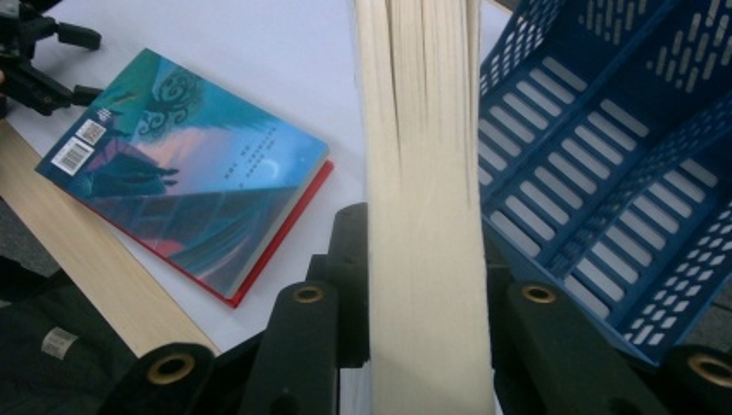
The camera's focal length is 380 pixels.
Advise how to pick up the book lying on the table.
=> Grip it firmly by its closed covers so that it doesn't fall open or bend its pages.
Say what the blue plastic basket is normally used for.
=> It is normally used for holding, storing or carrying items.
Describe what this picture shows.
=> A black gripper holds a thick block of cream pages edge-on above a white surface, with a colourful illustrated book on the left and a blue slotted plastic basket on the right.
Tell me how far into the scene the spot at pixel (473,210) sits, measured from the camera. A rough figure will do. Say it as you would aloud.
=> three inches
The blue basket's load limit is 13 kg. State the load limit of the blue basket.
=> 13 kg
